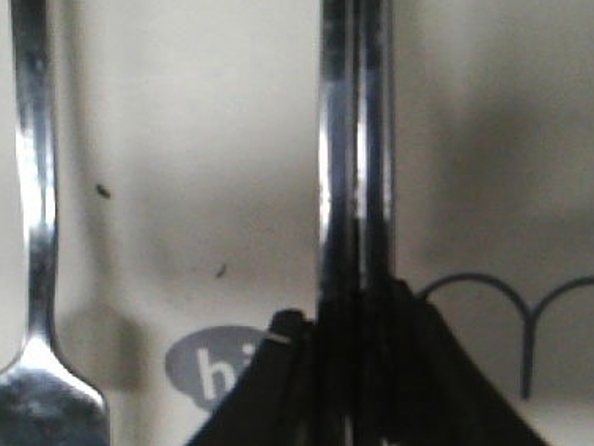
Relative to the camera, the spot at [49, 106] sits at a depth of 0.137 meters.
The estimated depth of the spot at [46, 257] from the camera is 0.139 meters.
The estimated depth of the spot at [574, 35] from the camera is 0.123 meters.
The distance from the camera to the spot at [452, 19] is 0.125 meters.
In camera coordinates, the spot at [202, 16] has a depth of 0.131 meters.
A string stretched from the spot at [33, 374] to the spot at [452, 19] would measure 0.092 meters.
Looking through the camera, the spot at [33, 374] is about 0.138 meters away.
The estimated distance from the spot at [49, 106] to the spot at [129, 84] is 0.014 meters.
